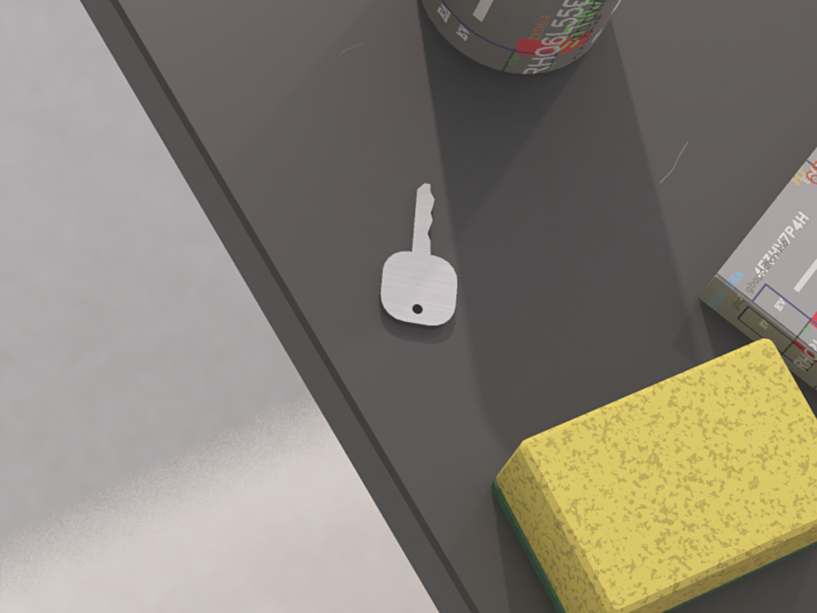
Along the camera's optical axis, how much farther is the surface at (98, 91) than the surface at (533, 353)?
About 69.9 centimeters
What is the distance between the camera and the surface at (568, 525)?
About 103.1 centimeters
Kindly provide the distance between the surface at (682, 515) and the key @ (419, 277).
About 13.2 centimeters
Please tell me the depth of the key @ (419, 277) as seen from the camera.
About 109.6 centimeters
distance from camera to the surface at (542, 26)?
About 110.5 centimeters
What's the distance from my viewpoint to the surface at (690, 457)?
About 105.1 centimeters
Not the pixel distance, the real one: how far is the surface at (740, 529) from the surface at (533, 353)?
About 10.5 centimeters
